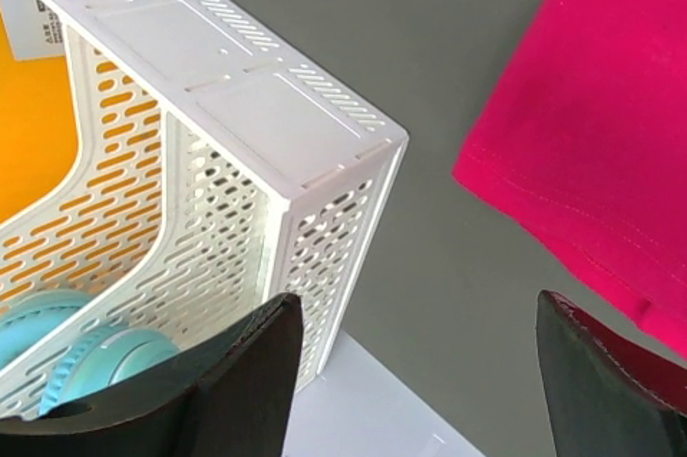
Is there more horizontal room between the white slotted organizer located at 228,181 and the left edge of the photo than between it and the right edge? no
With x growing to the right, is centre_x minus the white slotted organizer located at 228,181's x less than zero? no
